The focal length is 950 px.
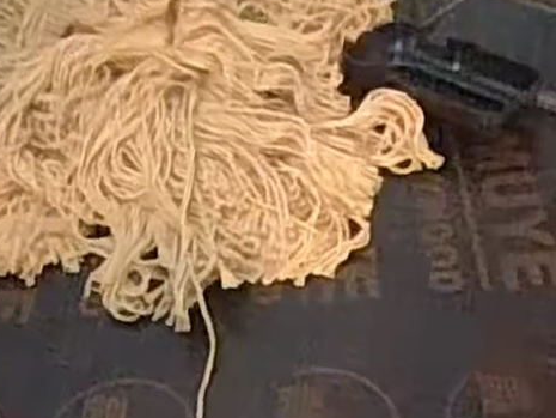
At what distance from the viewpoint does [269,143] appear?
0.47 m

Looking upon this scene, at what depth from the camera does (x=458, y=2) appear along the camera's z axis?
1.964 feet

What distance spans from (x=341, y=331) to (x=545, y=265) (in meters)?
0.10

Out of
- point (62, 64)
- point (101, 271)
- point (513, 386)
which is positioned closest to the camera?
point (513, 386)

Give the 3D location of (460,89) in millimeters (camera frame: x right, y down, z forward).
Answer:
(102, -67, 536)

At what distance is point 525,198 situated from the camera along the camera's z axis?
473 millimetres

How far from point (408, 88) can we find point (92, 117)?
0.570ft

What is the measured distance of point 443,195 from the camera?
479 millimetres

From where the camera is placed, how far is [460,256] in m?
0.44

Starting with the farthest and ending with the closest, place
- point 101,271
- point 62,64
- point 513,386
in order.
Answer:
1. point 62,64
2. point 101,271
3. point 513,386

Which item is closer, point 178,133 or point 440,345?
point 440,345

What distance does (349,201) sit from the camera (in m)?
0.47

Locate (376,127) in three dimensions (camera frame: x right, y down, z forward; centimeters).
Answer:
(5.2, -4.3, 50.7)

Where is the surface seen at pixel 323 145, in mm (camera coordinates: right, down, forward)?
(23, -32, 481)

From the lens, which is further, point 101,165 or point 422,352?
point 101,165

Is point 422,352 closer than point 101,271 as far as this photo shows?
Yes

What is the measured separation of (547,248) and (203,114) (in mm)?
178

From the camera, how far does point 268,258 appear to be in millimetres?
446

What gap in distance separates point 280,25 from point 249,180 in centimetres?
12.0

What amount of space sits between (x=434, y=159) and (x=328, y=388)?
15.3 centimetres

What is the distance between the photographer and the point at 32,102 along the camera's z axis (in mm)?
502

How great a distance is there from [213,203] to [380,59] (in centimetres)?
15.5

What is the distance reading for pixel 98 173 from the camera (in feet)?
1.56
